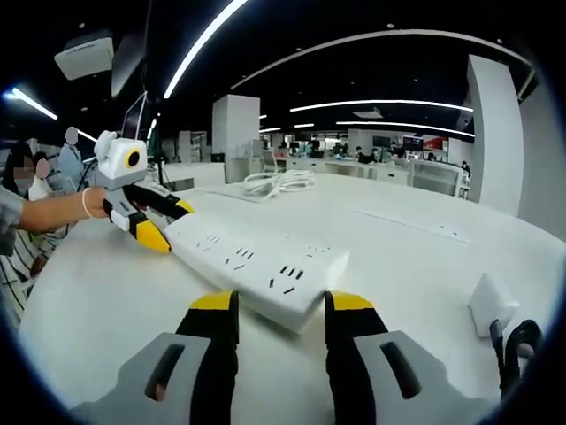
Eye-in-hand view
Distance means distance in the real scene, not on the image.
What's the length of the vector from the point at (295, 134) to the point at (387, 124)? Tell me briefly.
About 2.72 m apart.
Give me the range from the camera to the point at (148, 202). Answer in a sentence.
It's roughly 0.24 m from the lens.
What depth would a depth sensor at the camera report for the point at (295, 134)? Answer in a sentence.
I'd estimate 4.96 m.
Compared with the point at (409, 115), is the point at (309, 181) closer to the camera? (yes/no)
Yes
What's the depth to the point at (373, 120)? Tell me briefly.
Roughly 4.34 m from the viewpoint.
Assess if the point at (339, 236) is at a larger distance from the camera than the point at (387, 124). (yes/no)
No
